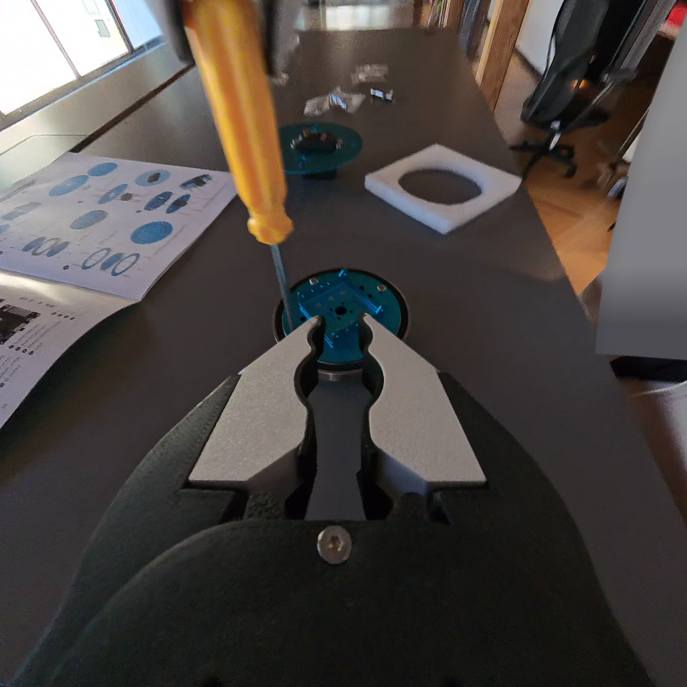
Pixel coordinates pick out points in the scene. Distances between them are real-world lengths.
Query: Please compute the straight-line distance between pixel (162, 134) and pixel (477, 94). Reply in plain English.
Result: approx 50.4 centimeters
Query: Please compute the straight-line distance between pixel (540, 64) and pixel (675, 423). Reply in plain English.
Result: approx 592.1 centimeters
Query: Please compute the straight-line distance between pixel (418, 59) and pixel (31, 59). Reply in plain English.
Result: approx 469.1 centimeters
Query: farther from camera: pixel (94, 258) or pixel (162, 134)? Reply in plain English.
Result: Pixel (162, 134), it's more distant.
Query: How far into the scene is pixel (31, 59), counting from the camera? Reply in plain English.
Result: 294.4 centimeters.
Query: At what distance from the camera does pixel (477, 94) appear? Reply in plain English.
Result: Its depth is about 47.6 centimeters.
